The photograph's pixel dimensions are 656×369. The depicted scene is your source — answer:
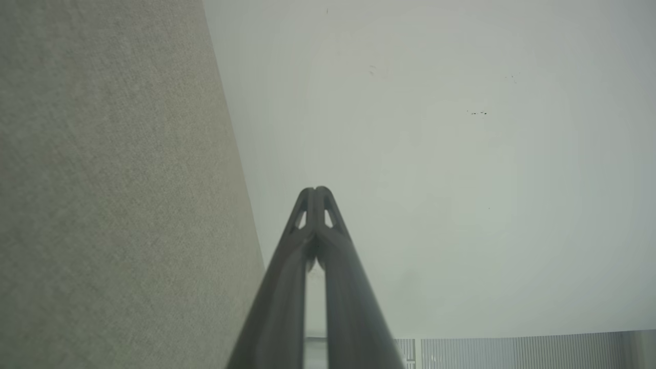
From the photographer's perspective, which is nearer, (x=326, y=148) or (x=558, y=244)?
(x=326, y=148)

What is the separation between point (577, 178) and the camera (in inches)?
26.15

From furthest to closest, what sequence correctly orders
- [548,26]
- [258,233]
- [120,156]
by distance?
1. [258,233]
2. [548,26]
3. [120,156]

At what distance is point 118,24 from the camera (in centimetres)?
16.4

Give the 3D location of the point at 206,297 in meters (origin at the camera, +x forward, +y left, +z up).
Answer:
(0.275, 0.133, -0.134)

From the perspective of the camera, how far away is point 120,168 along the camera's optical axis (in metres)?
0.165

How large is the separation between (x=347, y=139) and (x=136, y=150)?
0.481 metres

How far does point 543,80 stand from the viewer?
0.521 meters

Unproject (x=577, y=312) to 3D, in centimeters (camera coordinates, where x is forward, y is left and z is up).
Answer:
(95.3, -101.1, -54.8)

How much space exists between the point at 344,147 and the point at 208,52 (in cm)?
38.2

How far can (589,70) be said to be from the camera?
0.502m

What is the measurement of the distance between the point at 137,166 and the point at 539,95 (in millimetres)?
729

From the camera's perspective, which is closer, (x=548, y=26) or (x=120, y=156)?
(x=120, y=156)

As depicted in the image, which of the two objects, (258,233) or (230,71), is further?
(258,233)

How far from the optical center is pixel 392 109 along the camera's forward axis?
575mm

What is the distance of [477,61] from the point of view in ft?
1.667

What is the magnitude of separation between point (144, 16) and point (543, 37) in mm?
654

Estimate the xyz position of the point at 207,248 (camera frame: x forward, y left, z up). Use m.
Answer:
(0.281, 0.133, -0.080)

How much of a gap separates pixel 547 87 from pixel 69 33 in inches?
29.49

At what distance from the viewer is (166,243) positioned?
0.692ft

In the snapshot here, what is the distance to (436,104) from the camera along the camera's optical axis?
56.3cm

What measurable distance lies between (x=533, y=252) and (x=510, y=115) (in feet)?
1.861

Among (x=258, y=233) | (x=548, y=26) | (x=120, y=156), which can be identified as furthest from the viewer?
(x=258, y=233)
